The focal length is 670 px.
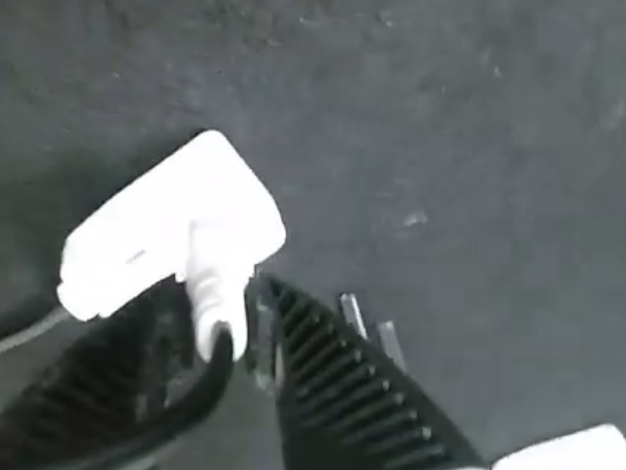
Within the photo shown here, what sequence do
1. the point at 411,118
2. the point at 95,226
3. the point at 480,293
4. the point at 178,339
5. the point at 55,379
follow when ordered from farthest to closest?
the point at 480,293
the point at 411,118
the point at 95,226
the point at 178,339
the point at 55,379

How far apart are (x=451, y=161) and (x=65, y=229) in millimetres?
106

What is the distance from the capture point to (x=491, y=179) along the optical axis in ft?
0.647

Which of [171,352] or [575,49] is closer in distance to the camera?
[171,352]

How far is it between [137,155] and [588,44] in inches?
4.86

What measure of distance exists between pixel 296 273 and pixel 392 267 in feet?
0.098

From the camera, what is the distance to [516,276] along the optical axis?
0.220m

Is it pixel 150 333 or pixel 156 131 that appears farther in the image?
pixel 156 131

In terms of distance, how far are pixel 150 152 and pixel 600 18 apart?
0.404ft

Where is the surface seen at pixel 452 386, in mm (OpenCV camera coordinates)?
(48, 52, 237)

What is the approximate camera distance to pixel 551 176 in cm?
20.4

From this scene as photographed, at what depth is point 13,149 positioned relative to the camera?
0.151m

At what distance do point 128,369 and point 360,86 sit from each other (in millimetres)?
97

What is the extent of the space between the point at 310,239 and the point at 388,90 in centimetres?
4.6

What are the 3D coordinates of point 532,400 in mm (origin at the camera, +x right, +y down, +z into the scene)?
(80, 60, 254)

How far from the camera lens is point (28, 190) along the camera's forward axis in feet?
0.515

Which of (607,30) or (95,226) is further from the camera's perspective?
(607,30)

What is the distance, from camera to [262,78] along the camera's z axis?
16.1 cm

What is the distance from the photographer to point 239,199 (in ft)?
0.521

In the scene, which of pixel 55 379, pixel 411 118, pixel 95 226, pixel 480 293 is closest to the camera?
pixel 55 379

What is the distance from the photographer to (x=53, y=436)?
89mm

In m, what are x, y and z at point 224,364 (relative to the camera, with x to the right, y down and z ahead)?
(-0.015, 0.022, 0.112)

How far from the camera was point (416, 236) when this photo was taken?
0.200 metres
